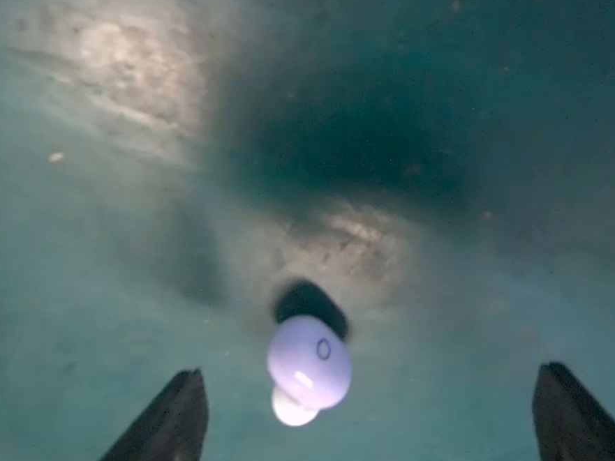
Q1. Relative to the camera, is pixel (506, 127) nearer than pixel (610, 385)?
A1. yes

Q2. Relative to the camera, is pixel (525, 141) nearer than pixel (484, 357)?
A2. yes

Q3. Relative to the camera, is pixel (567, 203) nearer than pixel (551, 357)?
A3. yes

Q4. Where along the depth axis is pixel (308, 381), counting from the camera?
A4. 112 millimetres

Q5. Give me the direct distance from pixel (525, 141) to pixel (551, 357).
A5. 62 millimetres

